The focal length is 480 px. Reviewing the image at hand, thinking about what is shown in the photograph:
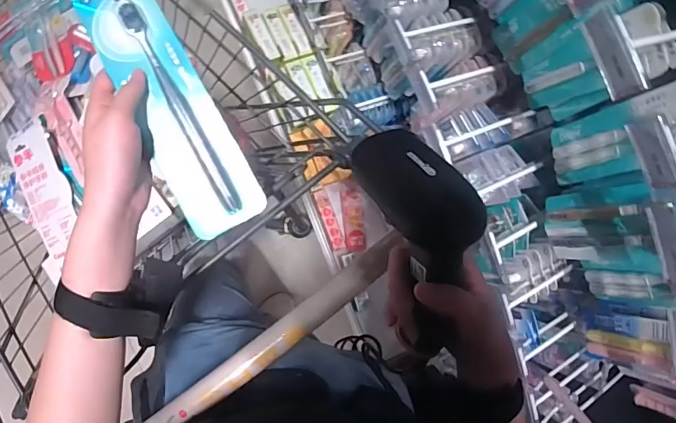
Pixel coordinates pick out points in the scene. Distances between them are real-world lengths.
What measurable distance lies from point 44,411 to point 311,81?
3.396 ft

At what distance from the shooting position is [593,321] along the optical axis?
541 mm

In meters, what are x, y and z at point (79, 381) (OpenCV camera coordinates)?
(-0.185, 0.122, 0.292)

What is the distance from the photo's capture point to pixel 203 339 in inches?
21.32

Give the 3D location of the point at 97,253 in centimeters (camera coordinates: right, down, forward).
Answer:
(-16.5, 2.7, 30.0)

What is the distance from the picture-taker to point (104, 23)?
0.330m

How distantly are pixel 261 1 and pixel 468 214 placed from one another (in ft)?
3.684

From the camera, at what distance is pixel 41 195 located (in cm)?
63.6

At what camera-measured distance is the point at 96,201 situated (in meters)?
0.297

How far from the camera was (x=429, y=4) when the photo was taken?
0.627 m

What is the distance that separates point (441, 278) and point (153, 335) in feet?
0.687

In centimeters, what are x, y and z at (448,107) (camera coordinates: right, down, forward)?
(15.7, -14.6, 65.4)

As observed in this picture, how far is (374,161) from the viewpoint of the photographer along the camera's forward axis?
326mm

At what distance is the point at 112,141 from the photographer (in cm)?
29.7

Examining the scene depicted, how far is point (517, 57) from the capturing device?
1.732 ft

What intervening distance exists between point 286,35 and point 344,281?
36.83 inches

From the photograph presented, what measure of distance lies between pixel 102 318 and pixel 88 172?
10.4cm
